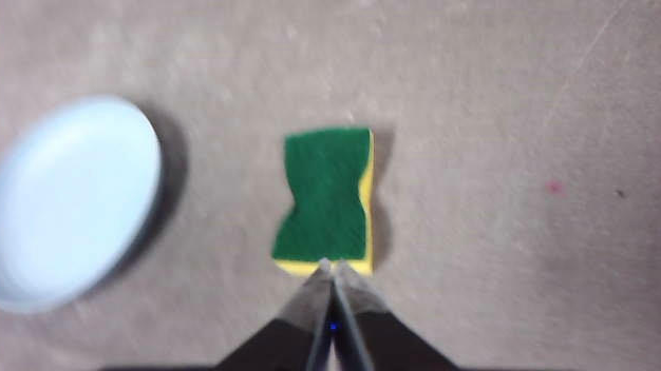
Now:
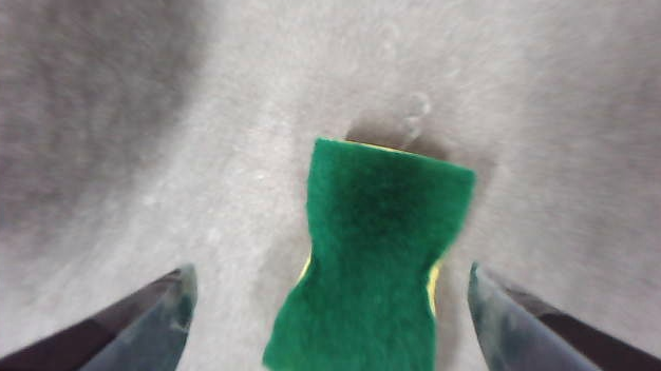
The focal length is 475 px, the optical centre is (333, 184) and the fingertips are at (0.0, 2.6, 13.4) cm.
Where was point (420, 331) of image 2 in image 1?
[354, 212]
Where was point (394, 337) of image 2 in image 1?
[340, 220]
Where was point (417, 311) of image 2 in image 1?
[351, 203]
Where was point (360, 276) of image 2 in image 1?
[317, 197]
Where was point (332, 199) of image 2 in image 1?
[296, 163]
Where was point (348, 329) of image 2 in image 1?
[315, 223]
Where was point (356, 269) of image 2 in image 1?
[315, 194]
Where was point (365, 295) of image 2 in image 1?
[321, 204]
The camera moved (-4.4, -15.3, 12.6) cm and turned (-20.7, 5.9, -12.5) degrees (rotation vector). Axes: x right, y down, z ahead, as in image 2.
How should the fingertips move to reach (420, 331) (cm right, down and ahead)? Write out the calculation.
Same point in image 1: (354, 212)
Lens distortion: small
Corrected for the turn = (354, 212) rotated by (20.7, -5.9, 12.5) degrees = (317, 36)
Parallax in y = 36 − 331 = -295 px
Pixels from centre = 36 − 184 = -148 px
Depth = (focal length × move down − pixels from centre × move ahead) / parallax = (475 × (-15.3) − (-148) × 12.6) / (-295) = (-7267.5 − (-1864.8)) / (-295) = -5402.7 / (-295) = 18.3 cm
Right of the camera = (x − centre x) × depth / focal length = (420 − 333) × 18.3 / 475 = 3.4 cm
Down from the camera = (y − centre y) × depth / focal length = (331 − 184) × 18.3 / 475 = 5.7 cm
From the fingertips = (right, down, depth) − fingertips = (3.4, 5.7, 18.3) − (0.0, 2.6, 13.4) = (3.4, 3.1, 4.9) cm
If I closed now, would that point be between the fingertips? no
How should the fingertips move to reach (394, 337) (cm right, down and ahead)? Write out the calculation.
Same point in image 1: (340, 220)
Lens distortion: small
Corrected for the turn = (340, 220) rotated by (20.7, -5.9, 12.5) degrees = (301, 41)
Parallax in y = 41 − 337 = -296 px
Pixels from centre = 41 − 184 = -143 px
Depth = (focal length × move down − pixels from centre × move ahead) / parallax = (475 × (-15.3) − (-143) × 12.6) / (-296) = (-7267.5 − (-1801.8)) / (-296) = -5465.7 / (-296) = 18.5 cm
Right of the camera = (x − centre x) × depth / focal length = (394 − 333) × 18.5 / 475 = 2.4 cm
Down from the camera = (y − centre y) × depth / focal length = (337 − 184) × 18.5 / 475 = 6.0 cm
From the fingertips = (right, down, depth) − fingertips = (2.4, 6.0, 18.5) − (0.0, 2.6, 13.4) = (2.4, 3.4, 5.1) cm
If I closed now, would that point be between the fingertips? no
